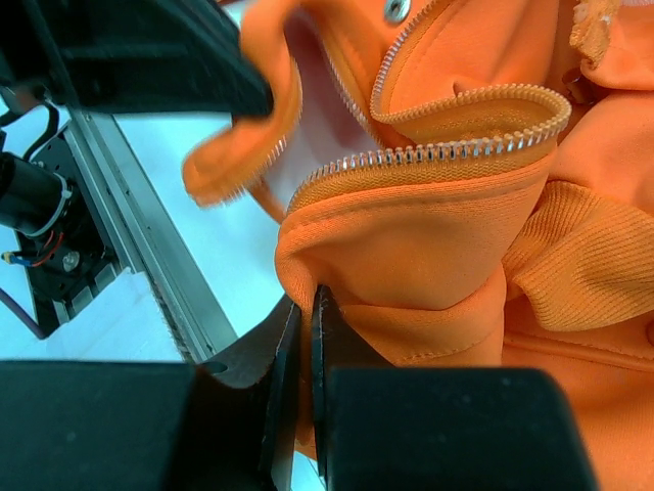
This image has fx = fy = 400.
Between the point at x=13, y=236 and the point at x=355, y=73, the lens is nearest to the point at x=355, y=73.
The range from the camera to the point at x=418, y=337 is 13.1 cm.
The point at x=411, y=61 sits 15.3 cm from the camera.
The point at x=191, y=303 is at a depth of 29.9 cm.
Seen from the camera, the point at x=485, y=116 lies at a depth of 12.2 cm.
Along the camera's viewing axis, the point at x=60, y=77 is 16.2 cm out.
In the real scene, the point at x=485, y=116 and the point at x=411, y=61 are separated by 4.8 cm, point to point.
